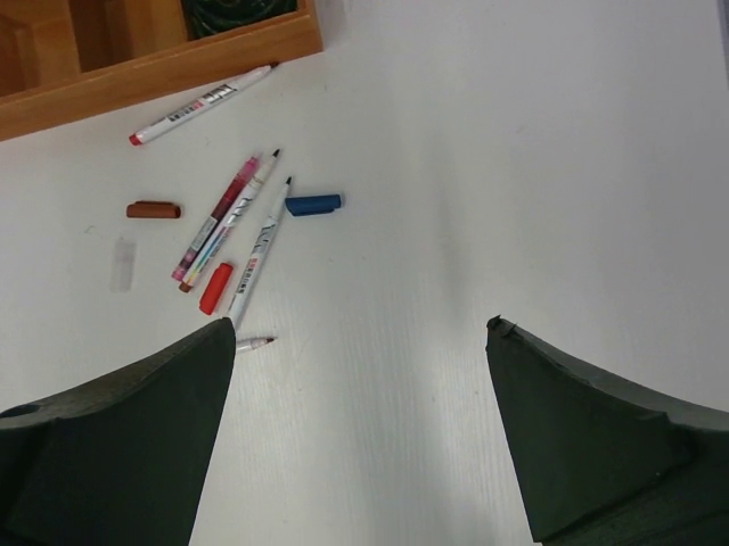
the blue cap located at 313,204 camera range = 34 centimetres
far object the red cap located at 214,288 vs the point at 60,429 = the red cap located at 214,288
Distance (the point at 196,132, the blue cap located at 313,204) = 12 centimetres
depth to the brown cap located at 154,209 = 35 centimetres
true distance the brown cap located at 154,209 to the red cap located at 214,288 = 8 centimetres
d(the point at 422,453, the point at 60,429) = 31 centimetres
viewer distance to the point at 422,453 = 34 centimetres
